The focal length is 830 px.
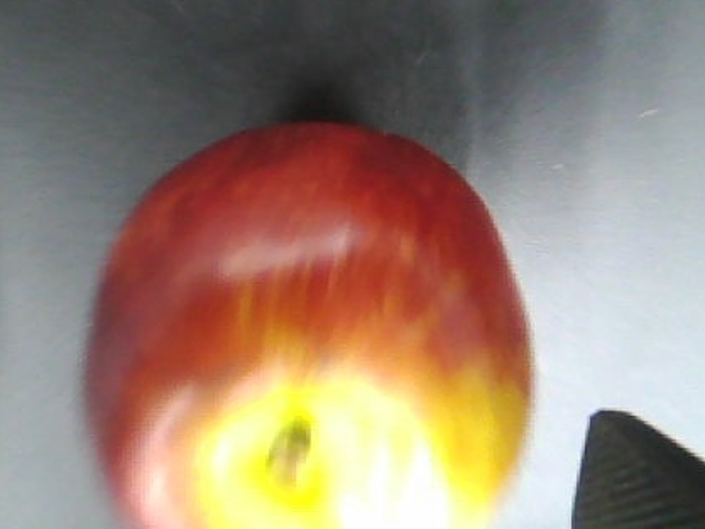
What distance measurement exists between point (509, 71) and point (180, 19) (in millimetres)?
70

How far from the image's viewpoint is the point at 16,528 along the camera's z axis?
20.7cm

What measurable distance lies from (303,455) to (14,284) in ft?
0.348

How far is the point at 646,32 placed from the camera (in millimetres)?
176

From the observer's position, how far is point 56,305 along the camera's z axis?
7.51 inches

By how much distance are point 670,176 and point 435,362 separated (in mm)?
96

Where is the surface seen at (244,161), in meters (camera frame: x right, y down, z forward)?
(-0.016, -0.016, 0.126)

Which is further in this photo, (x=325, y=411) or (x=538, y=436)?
(x=538, y=436)

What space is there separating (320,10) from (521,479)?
11.8 cm

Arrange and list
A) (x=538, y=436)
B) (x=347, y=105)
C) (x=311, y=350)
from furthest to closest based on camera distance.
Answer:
(x=538, y=436)
(x=347, y=105)
(x=311, y=350)

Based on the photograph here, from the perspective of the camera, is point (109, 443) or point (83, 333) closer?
point (109, 443)

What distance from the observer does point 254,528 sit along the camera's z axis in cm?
11.7

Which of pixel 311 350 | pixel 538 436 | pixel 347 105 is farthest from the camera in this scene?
pixel 538 436

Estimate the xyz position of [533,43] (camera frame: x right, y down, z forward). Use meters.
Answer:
(0.037, -0.046, 0.177)

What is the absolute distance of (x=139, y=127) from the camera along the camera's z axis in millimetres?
180

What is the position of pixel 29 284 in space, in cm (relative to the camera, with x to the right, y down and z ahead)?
(-7.5, 0.5, 18.9)

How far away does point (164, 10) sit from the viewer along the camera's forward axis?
0.569ft

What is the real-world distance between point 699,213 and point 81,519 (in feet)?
0.530

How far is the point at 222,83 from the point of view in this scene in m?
0.177

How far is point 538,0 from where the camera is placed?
0.174 metres

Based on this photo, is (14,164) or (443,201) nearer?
(443,201)

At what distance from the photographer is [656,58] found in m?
0.178

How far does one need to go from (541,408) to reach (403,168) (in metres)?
0.093
